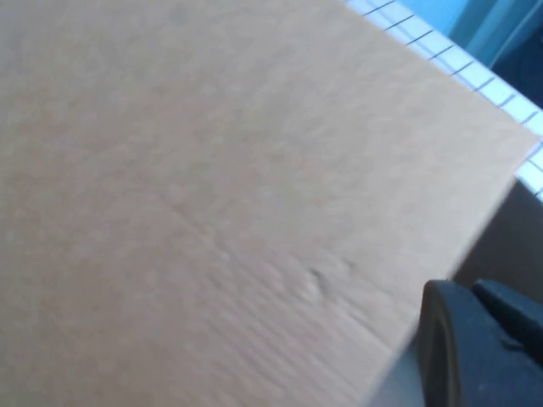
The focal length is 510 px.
How far is the point at (96, 136) from where the picture was taken in meters? Number only.
=> 0.212
Depth to the point at (131, 228), please. Use meters. Number only.
=> 0.194
What's the 3D distance the point at (119, 85) to the point at (103, 370) in meters? Number only.
=> 0.123
What depth would a depth sensor at the camera report for the point at (457, 145) in meters? Number only.
=> 0.248
What is the direct line distance between the point at (402, 270) and the point at (96, 136) in meters? Number only.
=> 0.135
